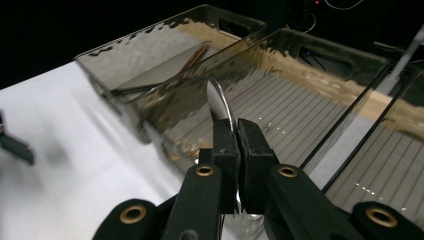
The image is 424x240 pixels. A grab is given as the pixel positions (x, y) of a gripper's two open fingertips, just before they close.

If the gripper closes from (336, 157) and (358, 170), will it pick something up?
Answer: Yes

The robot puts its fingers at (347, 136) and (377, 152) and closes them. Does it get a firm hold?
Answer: Yes

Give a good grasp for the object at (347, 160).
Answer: [[347, 138], [375, 153]]

